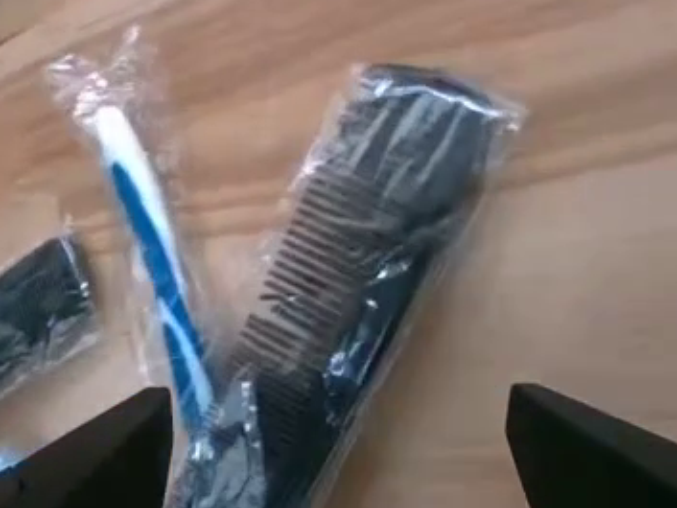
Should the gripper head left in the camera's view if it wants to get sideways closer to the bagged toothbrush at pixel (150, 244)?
Yes.
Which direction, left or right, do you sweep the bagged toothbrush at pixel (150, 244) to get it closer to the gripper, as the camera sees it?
Right.
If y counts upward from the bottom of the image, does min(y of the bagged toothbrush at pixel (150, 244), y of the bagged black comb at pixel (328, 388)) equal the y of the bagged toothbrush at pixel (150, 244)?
No.
